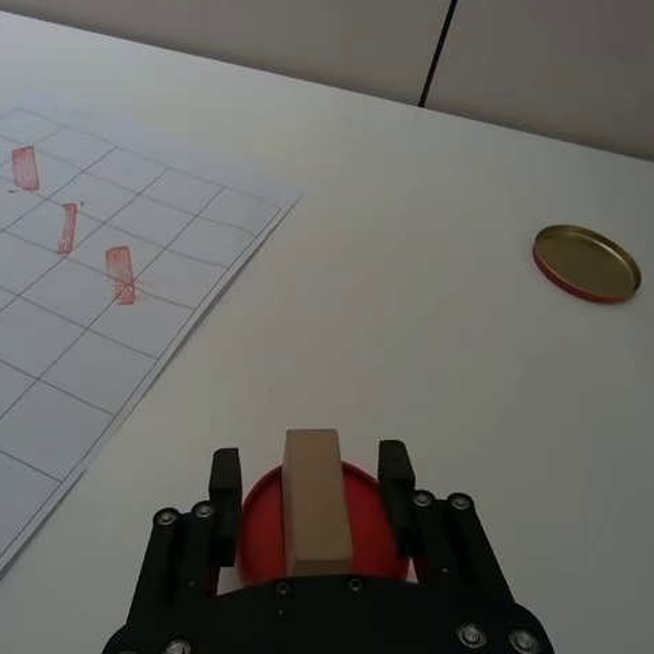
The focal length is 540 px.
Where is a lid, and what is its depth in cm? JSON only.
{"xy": [586, 263], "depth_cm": 35.5}
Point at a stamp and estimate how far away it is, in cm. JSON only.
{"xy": [314, 503], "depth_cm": 15.6}
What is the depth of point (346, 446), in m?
0.26
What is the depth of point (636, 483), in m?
0.27
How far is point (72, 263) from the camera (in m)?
0.29
